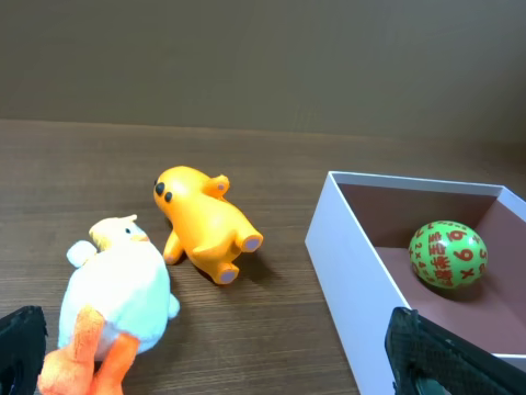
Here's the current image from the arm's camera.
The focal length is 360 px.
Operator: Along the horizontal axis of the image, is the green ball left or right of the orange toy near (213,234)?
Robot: right
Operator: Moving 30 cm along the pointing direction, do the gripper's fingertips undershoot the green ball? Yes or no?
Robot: no
